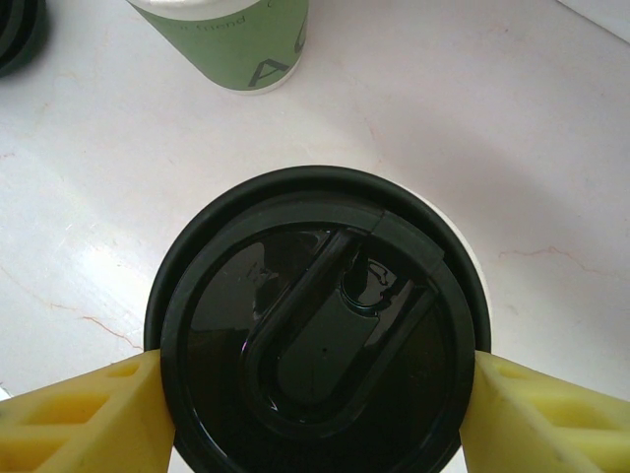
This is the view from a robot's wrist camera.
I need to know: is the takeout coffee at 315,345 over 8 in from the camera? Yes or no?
No.
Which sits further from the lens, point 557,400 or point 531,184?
point 531,184
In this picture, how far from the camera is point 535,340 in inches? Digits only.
8.3
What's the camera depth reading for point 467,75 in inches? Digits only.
8.5
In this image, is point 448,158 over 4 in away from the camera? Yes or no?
Yes.
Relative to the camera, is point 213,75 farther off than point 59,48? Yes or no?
No.
